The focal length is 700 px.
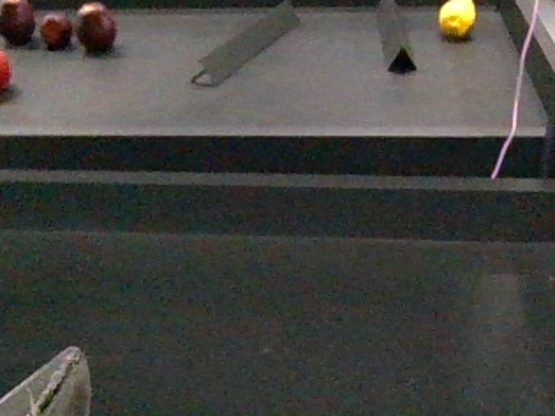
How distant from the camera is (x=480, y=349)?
64.9cm

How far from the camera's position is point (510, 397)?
599 mm

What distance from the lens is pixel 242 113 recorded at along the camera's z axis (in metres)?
1.085

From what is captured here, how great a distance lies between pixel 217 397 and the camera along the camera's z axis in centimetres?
62.0

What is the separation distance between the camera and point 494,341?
0.659 meters

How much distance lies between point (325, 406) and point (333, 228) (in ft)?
0.813

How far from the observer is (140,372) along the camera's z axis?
65.3 cm

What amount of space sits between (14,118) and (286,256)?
0.570 metres

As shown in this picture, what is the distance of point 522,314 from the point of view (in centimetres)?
68.6

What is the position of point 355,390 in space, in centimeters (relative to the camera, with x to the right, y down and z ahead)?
(6.9, 16.2, 61.6)

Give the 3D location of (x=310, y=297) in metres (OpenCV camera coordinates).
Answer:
(0.035, 0.092, 0.726)

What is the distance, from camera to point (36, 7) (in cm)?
157.6

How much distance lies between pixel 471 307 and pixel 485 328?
31mm

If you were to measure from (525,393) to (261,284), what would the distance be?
288mm

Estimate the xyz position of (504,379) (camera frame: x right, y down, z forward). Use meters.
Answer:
(0.204, 0.154, 0.615)

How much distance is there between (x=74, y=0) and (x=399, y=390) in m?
1.248

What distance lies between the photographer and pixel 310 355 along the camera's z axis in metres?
0.657
